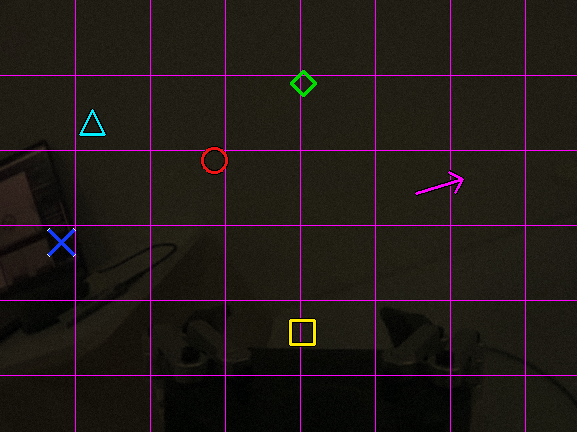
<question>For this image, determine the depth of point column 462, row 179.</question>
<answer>roughly 62.4 centimeters</answer>
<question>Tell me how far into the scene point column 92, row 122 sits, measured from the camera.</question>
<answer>roughly 68.2 centimeters</answer>
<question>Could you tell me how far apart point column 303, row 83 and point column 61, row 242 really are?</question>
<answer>roughly 50.6 centimeters</answer>
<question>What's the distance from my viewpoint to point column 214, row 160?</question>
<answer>roughly 67.2 centimeters</answer>
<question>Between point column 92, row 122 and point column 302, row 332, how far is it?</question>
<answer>roughly 51.5 centimeters</answer>
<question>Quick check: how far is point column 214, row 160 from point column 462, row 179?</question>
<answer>roughly 41.5 centimeters</answer>
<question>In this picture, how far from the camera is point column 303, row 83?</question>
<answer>roughly 61.7 centimeters</answer>
